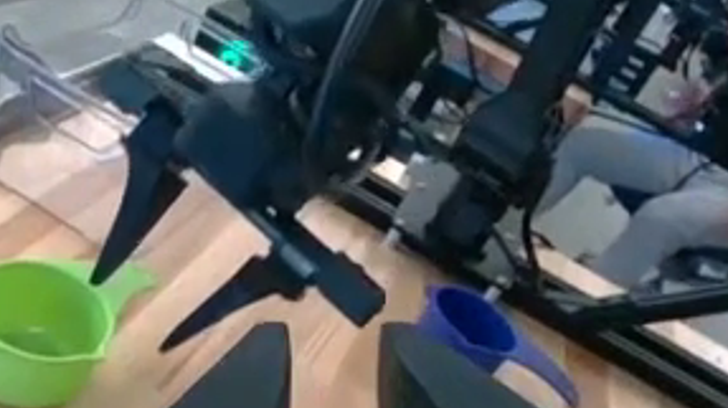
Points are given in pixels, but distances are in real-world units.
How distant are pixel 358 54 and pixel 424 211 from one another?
0.47 m

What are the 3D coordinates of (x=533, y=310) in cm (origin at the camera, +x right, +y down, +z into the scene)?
(15.8, 10.2, 80.5)

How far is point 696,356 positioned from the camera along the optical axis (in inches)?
33.71

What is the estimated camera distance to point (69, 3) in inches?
124.78

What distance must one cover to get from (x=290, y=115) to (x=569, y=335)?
0.54m

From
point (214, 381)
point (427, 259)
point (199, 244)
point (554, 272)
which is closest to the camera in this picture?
point (214, 381)

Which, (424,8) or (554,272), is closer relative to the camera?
(424,8)

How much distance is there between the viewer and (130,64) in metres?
0.40

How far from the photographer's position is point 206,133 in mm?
340

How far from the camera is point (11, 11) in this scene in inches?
113.79

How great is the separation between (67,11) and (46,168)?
2.81m

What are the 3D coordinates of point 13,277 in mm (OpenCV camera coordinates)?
(-199, 42, 447)

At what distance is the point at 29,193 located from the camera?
0.58 metres

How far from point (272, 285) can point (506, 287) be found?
443 millimetres

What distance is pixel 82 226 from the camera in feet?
1.88

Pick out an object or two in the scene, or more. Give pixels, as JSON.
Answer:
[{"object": "basket", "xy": [74, 87]}]

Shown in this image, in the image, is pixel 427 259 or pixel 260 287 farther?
pixel 427 259

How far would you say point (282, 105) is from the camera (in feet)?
1.13
